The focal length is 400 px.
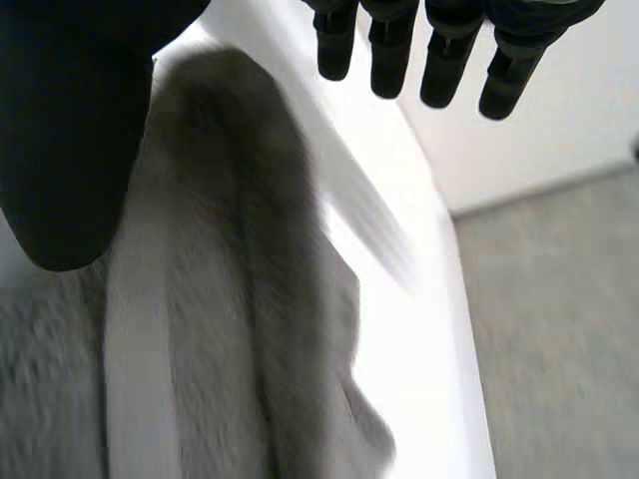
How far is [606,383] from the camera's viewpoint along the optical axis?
580mm

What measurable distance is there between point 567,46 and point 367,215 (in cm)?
45.5

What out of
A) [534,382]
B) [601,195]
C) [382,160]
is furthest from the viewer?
[601,195]

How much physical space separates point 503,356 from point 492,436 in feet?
0.43

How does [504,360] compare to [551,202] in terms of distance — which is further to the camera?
[551,202]

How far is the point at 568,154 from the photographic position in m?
0.75

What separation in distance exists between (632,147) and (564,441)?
1.771ft

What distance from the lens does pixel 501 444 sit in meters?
0.61

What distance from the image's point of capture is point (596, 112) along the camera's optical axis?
676 millimetres

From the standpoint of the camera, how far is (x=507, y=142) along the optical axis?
0.73m

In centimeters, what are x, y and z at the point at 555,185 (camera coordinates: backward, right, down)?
(-80.3, 49.3, -10.5)

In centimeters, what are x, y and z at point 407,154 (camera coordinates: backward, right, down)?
(-64.7, 15.1, -13.5)

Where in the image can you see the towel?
(221, 300)

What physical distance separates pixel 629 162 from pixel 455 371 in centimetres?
56.5

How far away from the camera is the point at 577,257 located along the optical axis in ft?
2.33

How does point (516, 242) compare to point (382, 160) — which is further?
point (516, 242)

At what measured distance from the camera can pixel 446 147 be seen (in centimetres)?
74.7

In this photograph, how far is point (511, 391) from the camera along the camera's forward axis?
2.108 feet
